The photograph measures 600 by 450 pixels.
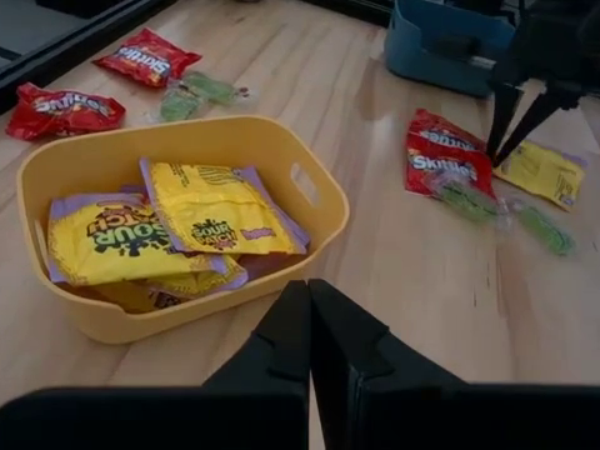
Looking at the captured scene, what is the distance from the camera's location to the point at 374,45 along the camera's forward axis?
533 millimetres

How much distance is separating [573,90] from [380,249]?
202 mm

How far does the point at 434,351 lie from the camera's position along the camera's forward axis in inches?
9.56

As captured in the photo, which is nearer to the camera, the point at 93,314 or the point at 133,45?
the point at 93,314

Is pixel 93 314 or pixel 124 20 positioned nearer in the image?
pixel 93 314

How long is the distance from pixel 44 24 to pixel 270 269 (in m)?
2.378

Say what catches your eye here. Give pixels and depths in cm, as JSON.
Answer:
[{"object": "yellow tray", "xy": [174, 316], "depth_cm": 19.1}]

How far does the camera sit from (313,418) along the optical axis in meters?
0.198

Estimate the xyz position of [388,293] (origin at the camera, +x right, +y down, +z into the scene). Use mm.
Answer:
(56, 44, 264)

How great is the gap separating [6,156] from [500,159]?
401mm

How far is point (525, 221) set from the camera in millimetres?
349

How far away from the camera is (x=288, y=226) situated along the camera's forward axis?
0.240m

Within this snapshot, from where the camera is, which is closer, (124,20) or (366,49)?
(124,20)

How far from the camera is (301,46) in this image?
48.1 cm

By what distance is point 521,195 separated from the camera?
37.6 cm

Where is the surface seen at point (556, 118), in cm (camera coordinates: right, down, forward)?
(30.5, -12.7, 50.9)

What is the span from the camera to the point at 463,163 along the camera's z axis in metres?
0.364

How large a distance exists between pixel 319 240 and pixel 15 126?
0.229m
